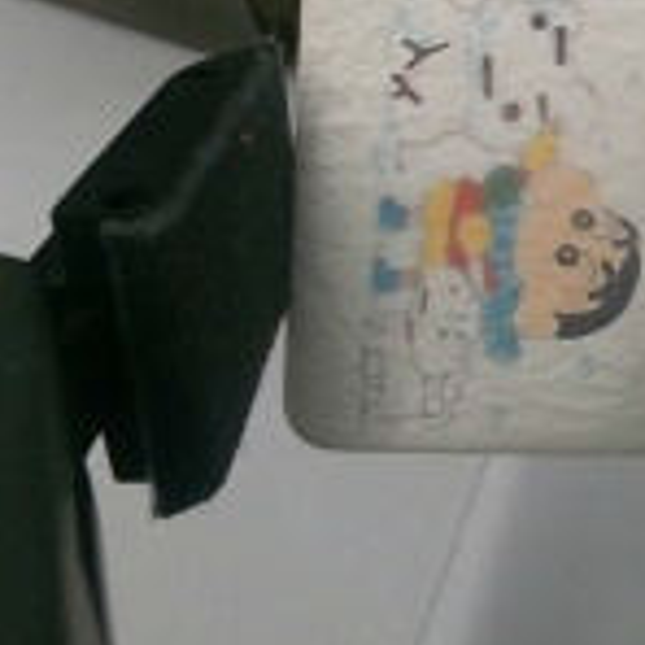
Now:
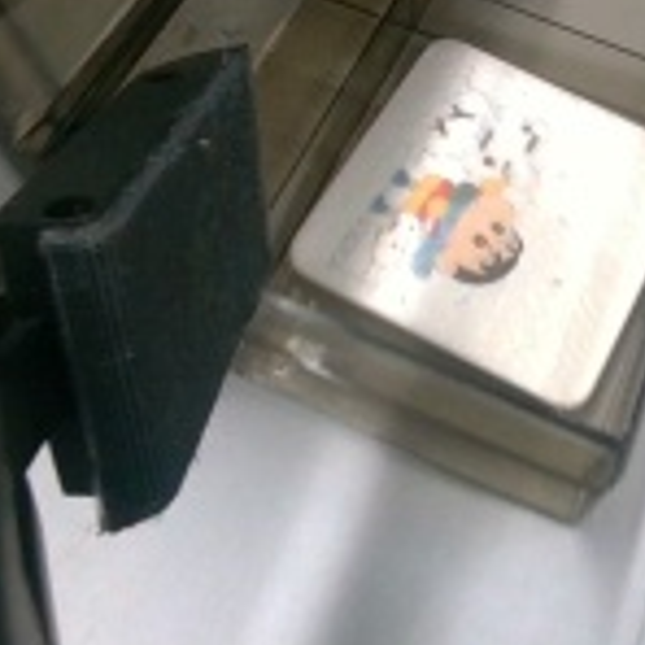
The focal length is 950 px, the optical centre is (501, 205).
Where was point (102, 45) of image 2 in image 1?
out of view
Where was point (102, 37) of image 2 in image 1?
out of view
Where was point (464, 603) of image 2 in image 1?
hidden
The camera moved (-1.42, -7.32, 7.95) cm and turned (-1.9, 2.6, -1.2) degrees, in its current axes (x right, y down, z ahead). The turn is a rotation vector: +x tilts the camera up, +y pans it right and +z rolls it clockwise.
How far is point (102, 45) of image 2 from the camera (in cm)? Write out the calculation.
Same point in image 1: out of view, so can't triangulate
Depth by eye ≈ 10.2 cm
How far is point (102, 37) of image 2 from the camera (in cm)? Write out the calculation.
Same point in image 1: out of view, so can't triangulate
Depth by eye ≈ 10.2 cm
